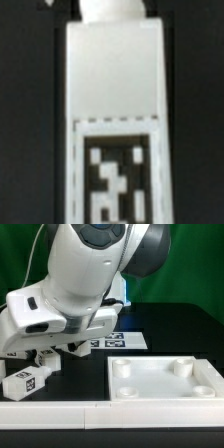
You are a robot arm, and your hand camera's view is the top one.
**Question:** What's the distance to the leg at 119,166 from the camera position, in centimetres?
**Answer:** 9.8 cm

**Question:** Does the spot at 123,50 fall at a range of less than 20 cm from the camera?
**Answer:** Yes

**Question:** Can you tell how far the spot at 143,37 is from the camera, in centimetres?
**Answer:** 10.7 cm

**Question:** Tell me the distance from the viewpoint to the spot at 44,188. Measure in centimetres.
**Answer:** 12.7 cm

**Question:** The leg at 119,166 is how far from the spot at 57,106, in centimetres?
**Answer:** 4.5 cm

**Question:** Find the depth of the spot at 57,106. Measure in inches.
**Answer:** 5.3 in

